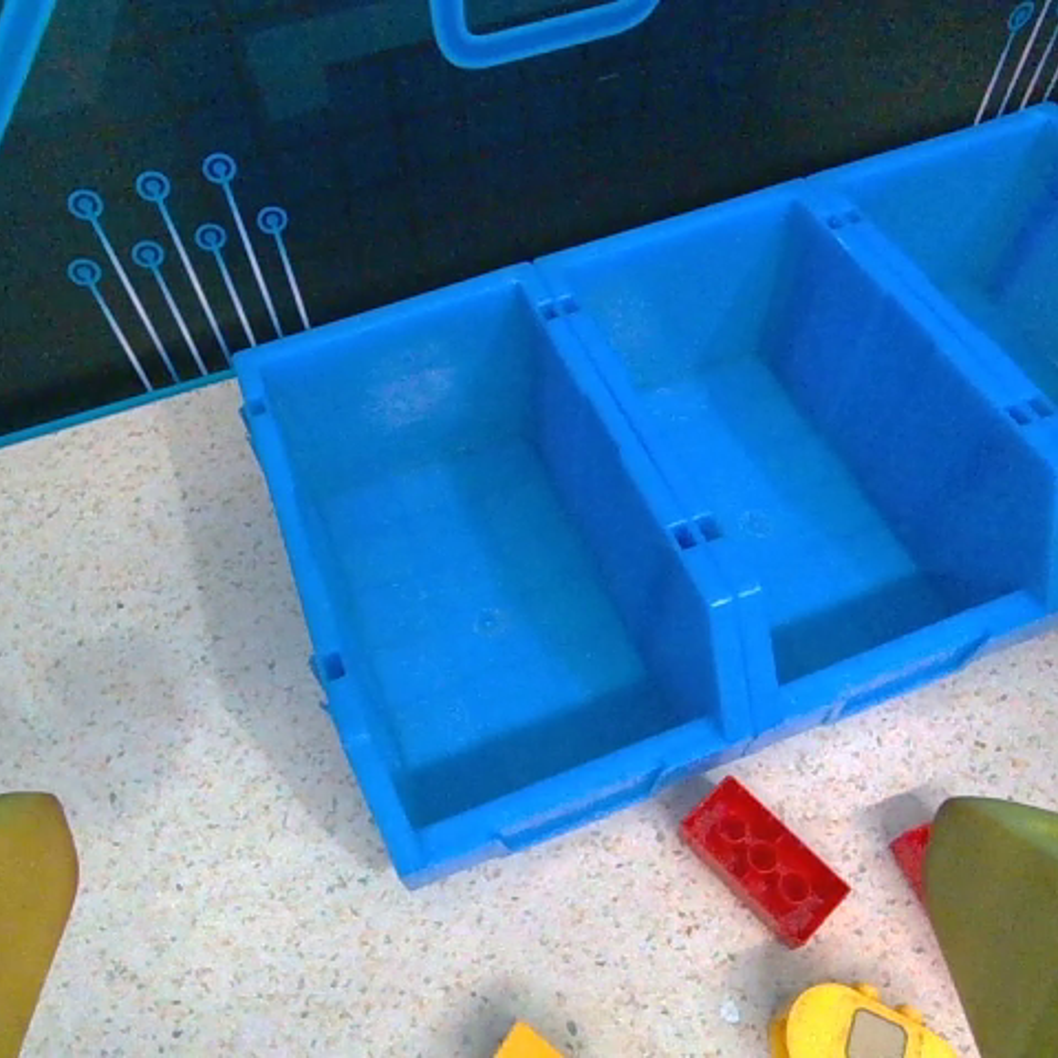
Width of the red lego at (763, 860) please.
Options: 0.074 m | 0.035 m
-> 0.035 m
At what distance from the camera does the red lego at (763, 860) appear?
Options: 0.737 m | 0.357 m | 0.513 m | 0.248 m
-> 0.357 m
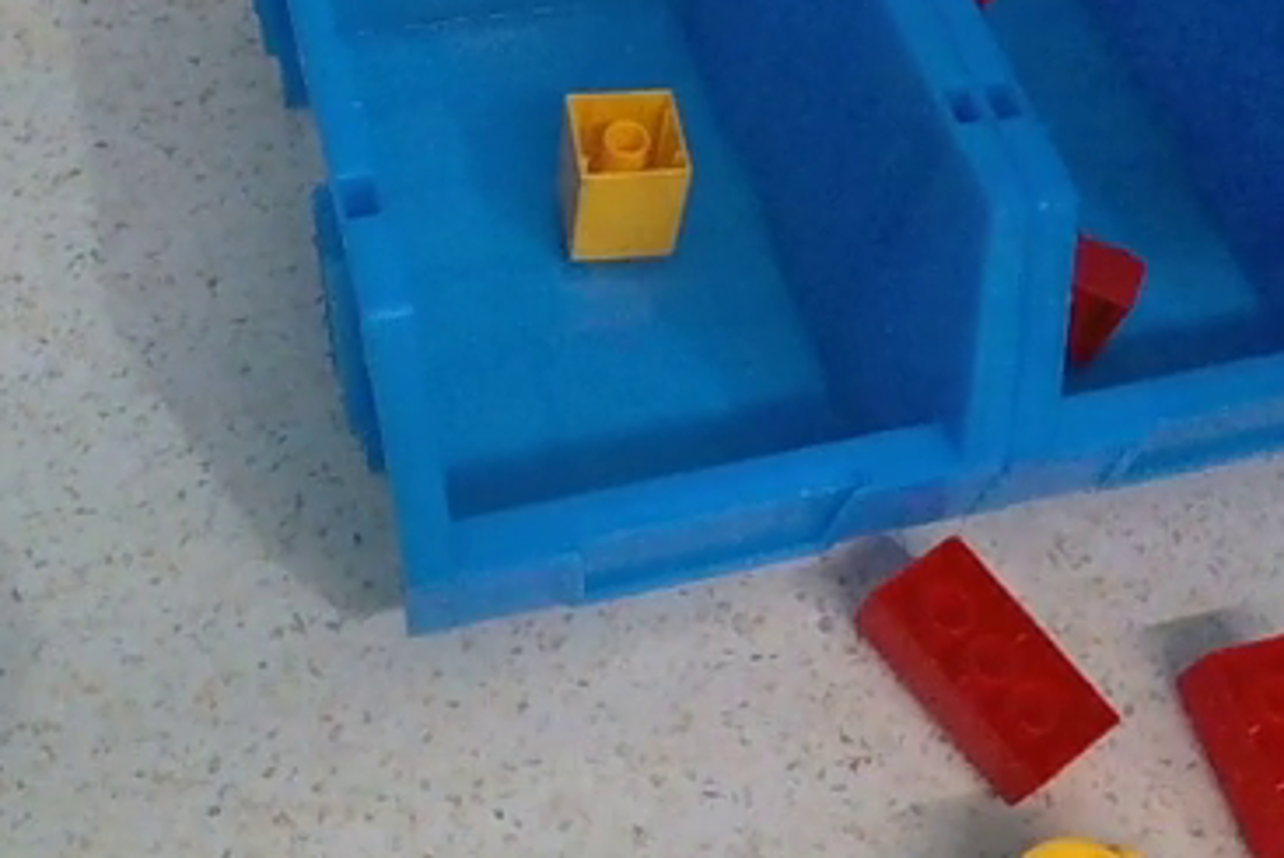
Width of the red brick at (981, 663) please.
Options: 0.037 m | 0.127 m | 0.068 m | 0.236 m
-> 0.037 m
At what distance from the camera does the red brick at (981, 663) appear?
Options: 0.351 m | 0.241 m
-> 0.351 m
